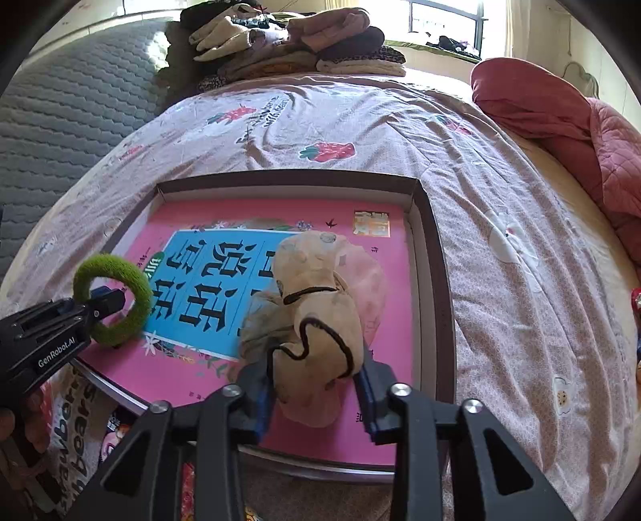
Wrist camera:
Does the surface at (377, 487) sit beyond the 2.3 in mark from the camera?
yes
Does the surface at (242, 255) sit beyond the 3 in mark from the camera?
yes
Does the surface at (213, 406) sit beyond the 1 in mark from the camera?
yes
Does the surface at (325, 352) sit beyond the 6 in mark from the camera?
no
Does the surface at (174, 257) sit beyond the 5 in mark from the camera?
yes
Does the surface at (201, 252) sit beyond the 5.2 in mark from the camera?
yes
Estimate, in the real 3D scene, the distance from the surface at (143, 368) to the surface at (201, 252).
approximately 4.4 in
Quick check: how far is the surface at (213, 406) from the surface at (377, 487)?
approximately 4.0 in
